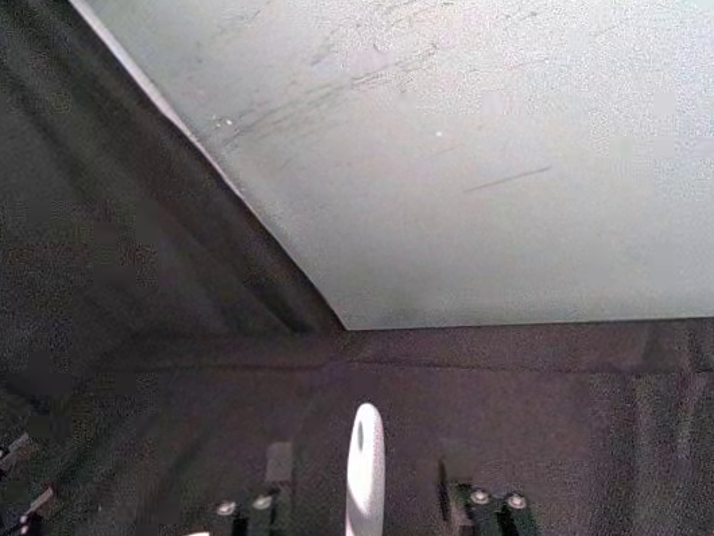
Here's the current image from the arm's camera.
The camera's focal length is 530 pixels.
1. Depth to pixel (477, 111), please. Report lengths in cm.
64.6 cm
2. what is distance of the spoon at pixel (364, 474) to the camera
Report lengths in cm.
14.4 cm
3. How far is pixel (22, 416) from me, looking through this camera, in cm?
83.9 cm
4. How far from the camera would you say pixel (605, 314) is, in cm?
78.9 cm
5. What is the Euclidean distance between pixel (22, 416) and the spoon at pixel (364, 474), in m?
0.908 m
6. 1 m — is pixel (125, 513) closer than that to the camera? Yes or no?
yes
